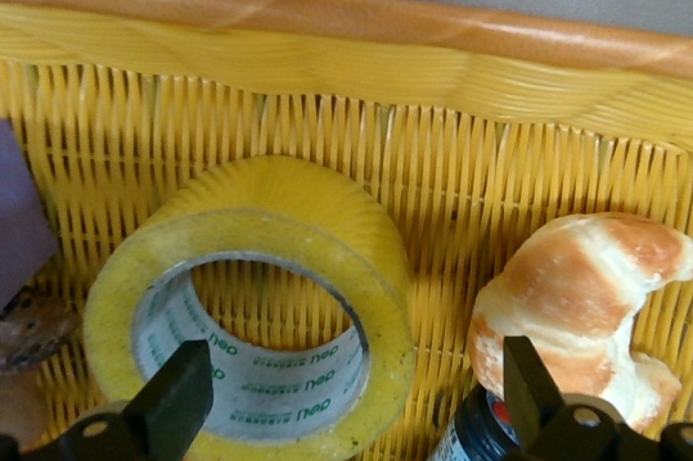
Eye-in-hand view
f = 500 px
1. What's the approach distance from the fingertips to the croissant at x=580, y=297? I need it in metres.
0.008 m.
2. Would the gripper still be short of the small dark bottle at x=472, y=438 after advancing 0.056 m in the direction it points? Yes or no?
No.
3. Before approaching the croissant at x=580, y=297, how far must I move horizontally and vertically to be lined up? I need it in metres.
Right by 0.076 m / up by 0.013 m.
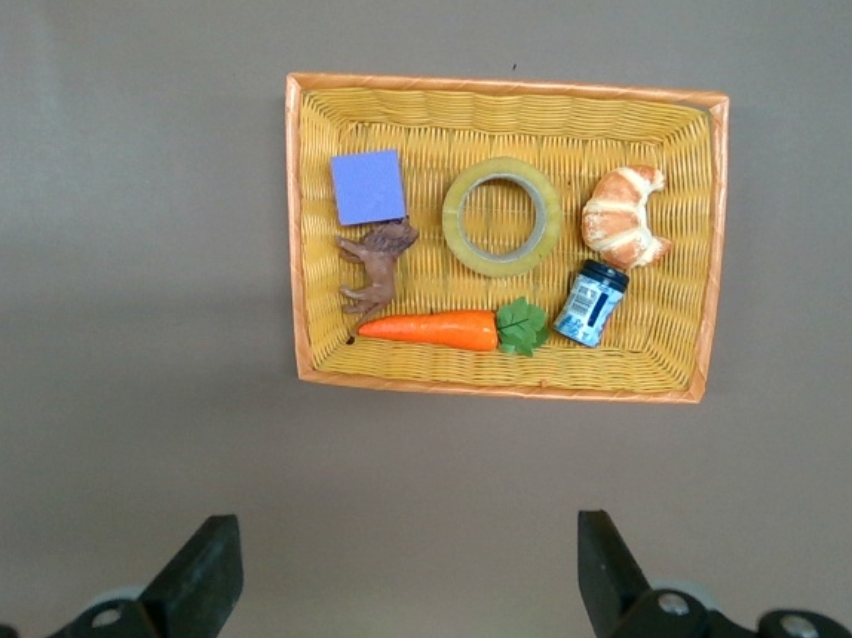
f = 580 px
4. What's the approach distance from the fingertips to the tape? I need it in metres.
0.389 m.
5. Would the gripper still be short of the yellow tray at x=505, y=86 after advancing 0.7 m in the direction it points? Yes or no?
No.
6. Before approaching the tape, how far must I move horizontally and vertically to be lined up? I need it in metres.
Right by 0.022 m / up by 0.102 m.
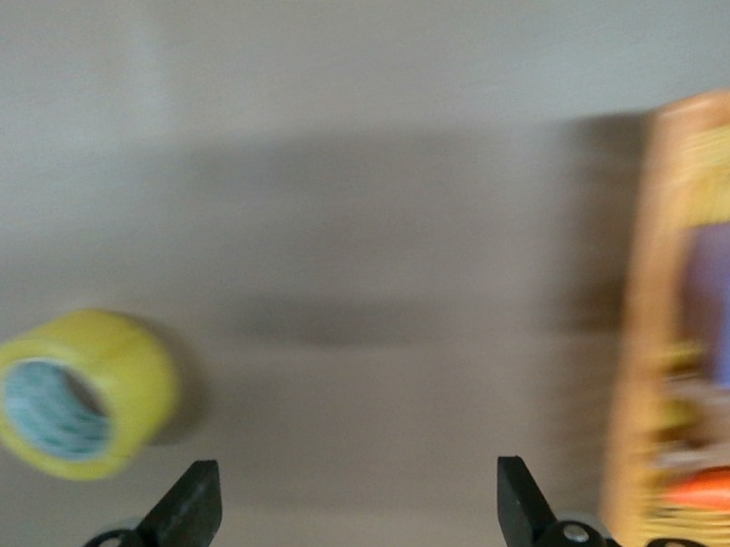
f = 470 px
7. What's the approach distance from the fingertips to the tape at x=136, y=378? I need it in metres.
0.159 m.
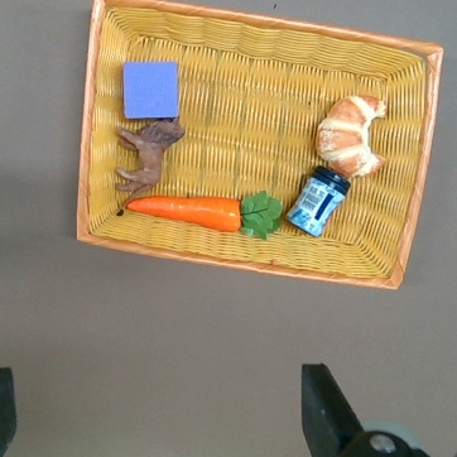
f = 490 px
8. What's the approach distance from the fingertips to the yellow basket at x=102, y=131? I need it in metres.
0.422 m.
